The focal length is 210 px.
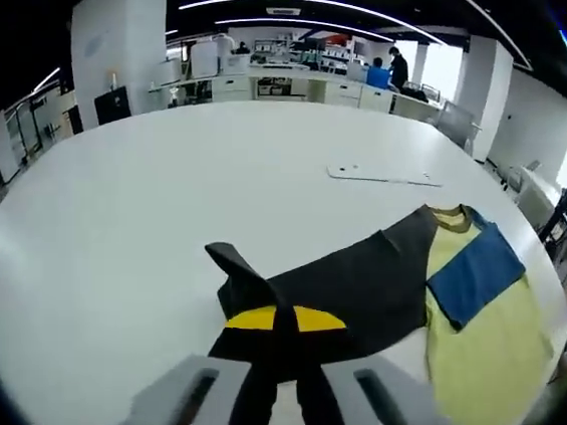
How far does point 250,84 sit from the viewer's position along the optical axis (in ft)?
6.099

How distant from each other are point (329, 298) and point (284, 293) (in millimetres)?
47

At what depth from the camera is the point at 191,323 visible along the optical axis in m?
0.180

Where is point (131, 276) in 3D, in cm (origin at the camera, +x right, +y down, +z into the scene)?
(-19.2, 8.0, 20.9)

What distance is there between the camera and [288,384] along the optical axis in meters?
0.144

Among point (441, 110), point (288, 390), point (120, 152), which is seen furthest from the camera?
point (441, 110)

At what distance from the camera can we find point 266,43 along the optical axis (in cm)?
468.0

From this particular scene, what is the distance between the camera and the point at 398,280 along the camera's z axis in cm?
22.2

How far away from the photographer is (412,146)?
0.574m

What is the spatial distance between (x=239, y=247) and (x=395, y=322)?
0.206 meters

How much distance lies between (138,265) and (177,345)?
12.0 cm

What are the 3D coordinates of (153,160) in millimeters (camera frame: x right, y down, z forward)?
(-309, -126, 425)

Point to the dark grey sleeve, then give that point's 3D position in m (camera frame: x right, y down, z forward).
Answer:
(353, 283), at (0.078, 0.079, 0.218)

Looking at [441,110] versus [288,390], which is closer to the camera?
[288,390]

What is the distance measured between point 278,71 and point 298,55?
3578 millimetres

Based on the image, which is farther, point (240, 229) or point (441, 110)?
point (441, 110)

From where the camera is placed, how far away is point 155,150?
0.467 meters

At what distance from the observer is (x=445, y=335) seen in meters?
0.164
